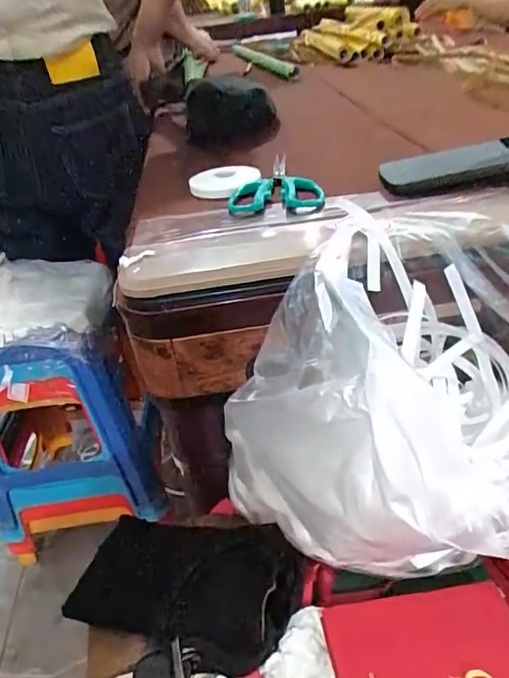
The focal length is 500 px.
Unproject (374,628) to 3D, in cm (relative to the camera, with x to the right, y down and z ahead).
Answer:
(8.7, 20.9, 36.2)

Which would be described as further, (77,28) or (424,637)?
(77,28)

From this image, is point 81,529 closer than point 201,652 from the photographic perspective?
No

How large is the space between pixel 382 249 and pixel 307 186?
0.153 meters

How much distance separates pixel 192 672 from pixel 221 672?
0.023m

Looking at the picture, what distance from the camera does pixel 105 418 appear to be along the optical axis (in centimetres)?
92.2

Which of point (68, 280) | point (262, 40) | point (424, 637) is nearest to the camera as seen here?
point (424, 637)

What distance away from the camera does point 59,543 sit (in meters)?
1.070

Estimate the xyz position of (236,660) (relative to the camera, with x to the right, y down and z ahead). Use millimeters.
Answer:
(-14, 256, 399)

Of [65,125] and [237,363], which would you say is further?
[65,125]

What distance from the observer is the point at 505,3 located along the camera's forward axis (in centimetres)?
129.7

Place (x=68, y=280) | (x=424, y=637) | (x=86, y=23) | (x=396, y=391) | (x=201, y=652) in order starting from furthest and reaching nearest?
1. (x=68, y=280)
2. (x=86, y=23)
3. (x=201, y=652)
4. (x=424, y=637)
5. (x=396, y=391)

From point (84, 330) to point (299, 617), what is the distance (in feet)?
1.974

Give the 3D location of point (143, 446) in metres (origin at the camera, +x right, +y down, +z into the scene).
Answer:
(-0.214, 0.209, 0.972)

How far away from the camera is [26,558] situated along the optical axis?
3.454ft

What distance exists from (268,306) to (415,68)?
3.153ft

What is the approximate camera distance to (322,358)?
1.151ft

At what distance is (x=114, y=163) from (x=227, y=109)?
21.9 cm

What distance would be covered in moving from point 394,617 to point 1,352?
0.717m

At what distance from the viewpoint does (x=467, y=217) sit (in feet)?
1.280

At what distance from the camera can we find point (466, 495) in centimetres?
19.8

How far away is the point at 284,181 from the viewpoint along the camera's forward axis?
0.529m

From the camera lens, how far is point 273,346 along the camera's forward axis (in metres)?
0.391
